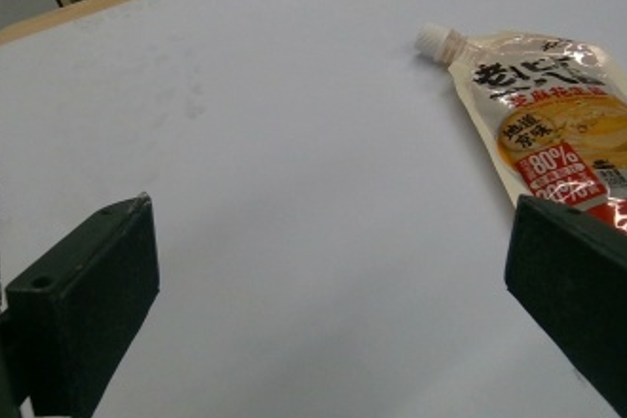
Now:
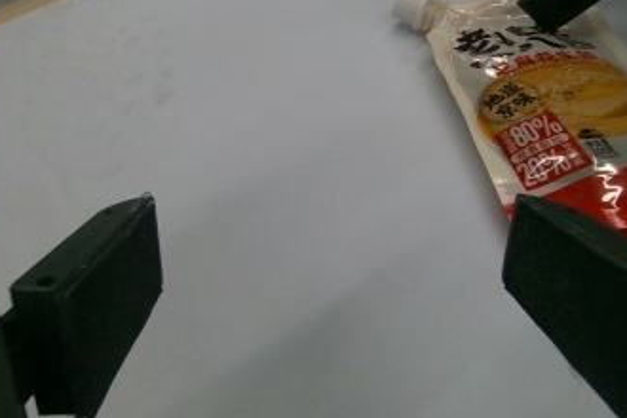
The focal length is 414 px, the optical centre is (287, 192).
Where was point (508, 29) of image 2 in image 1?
[523, 64]
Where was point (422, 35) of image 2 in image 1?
[443, 67]
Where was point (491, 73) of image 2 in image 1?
[509, 105]
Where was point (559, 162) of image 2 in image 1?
[576, 189]
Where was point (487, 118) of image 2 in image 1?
[507, 147]
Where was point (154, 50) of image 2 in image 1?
[184, 68]
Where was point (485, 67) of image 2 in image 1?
[503, 99]
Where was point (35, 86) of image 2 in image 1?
[66, 96]
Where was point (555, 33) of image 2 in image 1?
[568, 68]
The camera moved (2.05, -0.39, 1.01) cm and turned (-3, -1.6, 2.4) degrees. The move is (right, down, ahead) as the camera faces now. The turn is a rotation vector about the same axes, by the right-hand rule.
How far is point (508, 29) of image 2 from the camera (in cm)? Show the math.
In image 1: (523, 64)
Lens distortion: small
With the camera's turn undone = (523, 64) rotated by (3, 1.6, -2.4) degrees = (537, 27)
Shift in x = 537 - 508 = 29 px
Pixels from centre = 537 - 287 = 250 px
Depth = (focal length * move right - pixels from centre * move ahead) / shift = (414 * 2.05 - 250 * 1.01) / 29 = (848.7 - 252.5) / 29 = 596.2 / 29 = 20.6 cm
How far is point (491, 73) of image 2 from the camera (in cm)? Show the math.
In image 1: (509, 105)
Lens distortion: small
With the camera's turn undone = (509, 105) rotated by (3, 1.6, -2.4) degrees = (523, 71)
Shift in x = 523 - 491 = 32 px
Pixels from centre = 523 - 287 = 236 px
Depth = (focal length * move right - pixels from centre * move ahead) / shift = (414 * 2.05 - 236 * 1.01) / 32 = (848.7 - 238.36) / 32 = 610.34 / 32 = 19.1 cm
